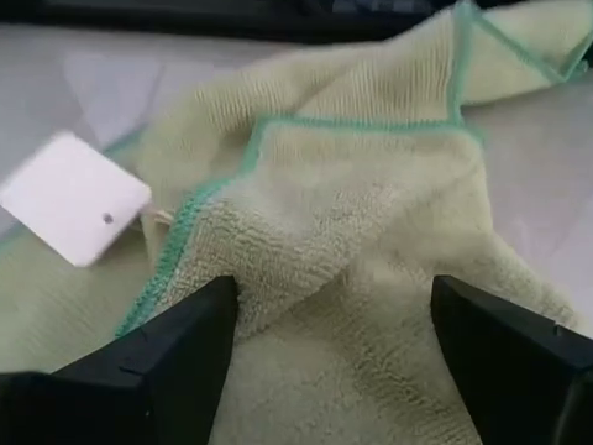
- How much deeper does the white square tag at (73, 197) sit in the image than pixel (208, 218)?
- 2.6 cm
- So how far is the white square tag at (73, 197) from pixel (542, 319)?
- 14.5 cm
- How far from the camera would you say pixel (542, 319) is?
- 7.7 cm
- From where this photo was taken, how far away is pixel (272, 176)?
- 14.1 cm
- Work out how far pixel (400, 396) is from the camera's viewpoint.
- 11.0 cm
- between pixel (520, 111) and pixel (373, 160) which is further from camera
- pixel (520, 111)
